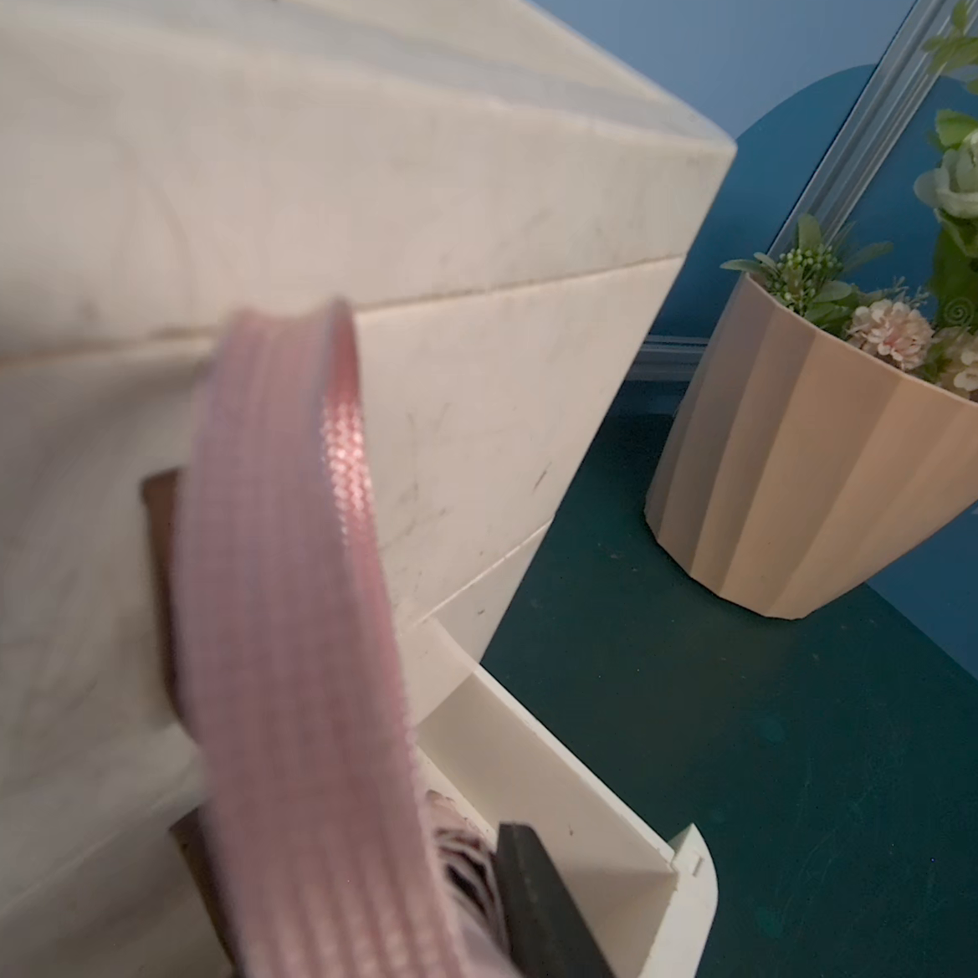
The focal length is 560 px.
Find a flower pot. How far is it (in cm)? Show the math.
Position in the image: (825, 460)
Opposite edges: (773, 615), (893, 367)
Span in the image = √((893 - 773)² + (615 - 367)²) = 276 px
Actual span ≈ 16.1 cm
Distance = focal length · actual span / span in the image = 560 · 16.1 / 276 = 32.7 cm
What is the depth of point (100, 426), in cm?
5.1
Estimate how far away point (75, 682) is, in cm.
6.7
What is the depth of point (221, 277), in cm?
5.1
